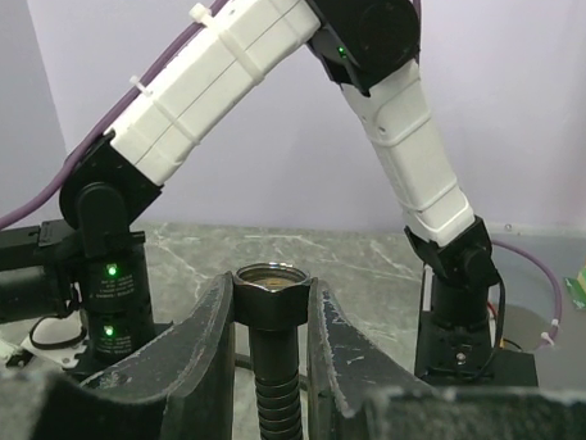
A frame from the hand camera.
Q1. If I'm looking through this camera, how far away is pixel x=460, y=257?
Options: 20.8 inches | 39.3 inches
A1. 20.8 inches

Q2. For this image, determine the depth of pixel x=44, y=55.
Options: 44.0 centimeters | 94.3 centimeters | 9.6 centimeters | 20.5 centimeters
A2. 94.3 centimeters

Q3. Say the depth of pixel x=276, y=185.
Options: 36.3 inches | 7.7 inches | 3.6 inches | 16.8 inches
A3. 36.3 inches

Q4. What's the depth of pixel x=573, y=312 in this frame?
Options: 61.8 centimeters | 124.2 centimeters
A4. 61.8 centimeters

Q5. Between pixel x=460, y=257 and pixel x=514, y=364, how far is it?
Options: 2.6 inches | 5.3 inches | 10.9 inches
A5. 5.3 inches

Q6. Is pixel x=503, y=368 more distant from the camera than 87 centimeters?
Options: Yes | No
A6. No

